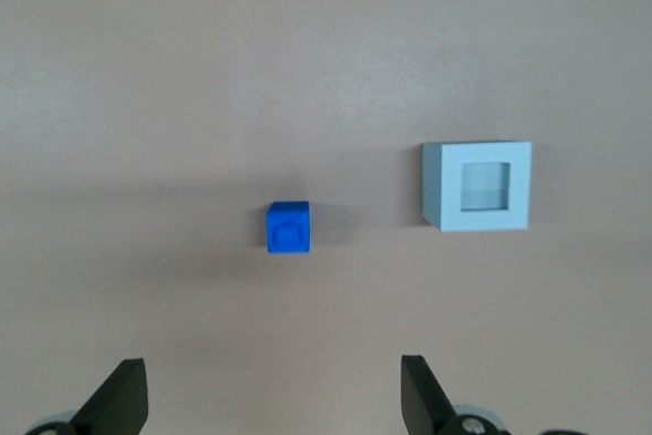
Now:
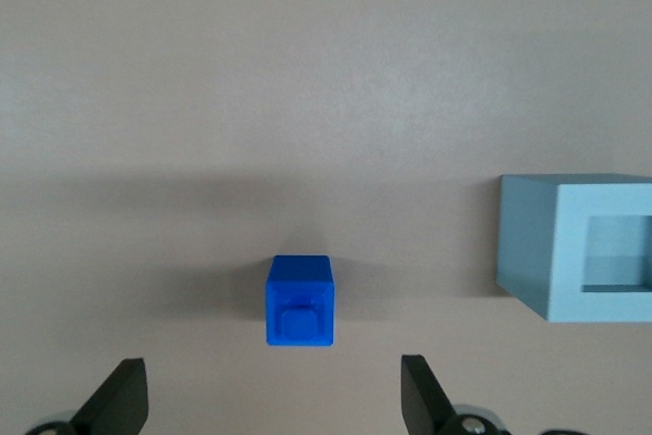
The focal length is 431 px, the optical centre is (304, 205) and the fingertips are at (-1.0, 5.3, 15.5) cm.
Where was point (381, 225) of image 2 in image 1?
[343, 179]
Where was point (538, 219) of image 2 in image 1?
[435, 168]
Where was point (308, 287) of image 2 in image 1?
[292, 215]
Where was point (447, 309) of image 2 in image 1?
[389, 234]
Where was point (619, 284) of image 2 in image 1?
[485, 208]
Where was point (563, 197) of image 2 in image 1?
[445, 153]
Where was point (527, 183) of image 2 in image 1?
[431, 146]
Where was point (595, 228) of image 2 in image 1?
[468, 172]
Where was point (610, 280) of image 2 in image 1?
[481, 205]
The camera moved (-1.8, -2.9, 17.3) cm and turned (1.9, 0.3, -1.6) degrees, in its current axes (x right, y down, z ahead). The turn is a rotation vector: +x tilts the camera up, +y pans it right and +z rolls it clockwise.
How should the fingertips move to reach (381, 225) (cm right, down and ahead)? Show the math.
In image 1: (343, 179)
Lens distortion: small
Without the rotation = (343, 179) rotated by (-1.9, -0.3, 1.6) degrees = (341, 194)
Parallax in x = 341 - 381 = -40 px
Pixels from centre = 341 - 304 = 37 px
Depth = (focal length * move right - pixels from centre * move ahead) / parallax = (431 * (-1.8) - 37 * 17.3) / (-40) = (-775.8 - 640.1) / (-40) = -1415.9 / (-40) = 35.4 cm
Right of the camera = (x - centre x) * depth / focal length = (381 - 304) * 35.4 / 431 = 6.3 cm
Down from the camera = (y - centre y) * depth / focal length = (225 - 205) * 35.4 / 431 = 1.6 cm
From the fingertips = (right, down, depth) - fingertips = (6.3, 1.6, 35.4) - (-1.0, 5.3, 15.5) = (7.3, -3.7, 19.9) cm
Would the fingertips close on that exact spot? no
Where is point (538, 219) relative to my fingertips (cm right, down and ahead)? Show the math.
In image 1: (435, 168)
Lens distortion: small
Without the rotation = (435, 168) rotated by (-1.9, -0.3, 1.6) degrees = (433, 186)
Parallax in x = 433 - 538 = -105 px
Pixels from centre = 433 - 304 = 129 px
Depth = (focal length * move right - pixels from centre * move ahead) / parallax = (431 * (-1.8) - 129 * 17.3) / (-105) = (-775.8 - 2231.7) / (-105) = -3007.5 / (-105) = 28.6 cm
Right of the camera = (x - centre x) * depth / focal length = (538 - 304) * 28.6 / 431 = 15.5 cm
Down from the camera = (y - centre y) * depth / focal length = (219 - 205) * 28.6 / 431 = 0.9 cm
From the fingertips = (right, down, depth) - fingertips = (15.5, 0.9, 28.6) - (-1.0, 5.3, 15.5) = (16.5, -4.4, 13.1) cm
Would the fingertips close on that exact spot? no
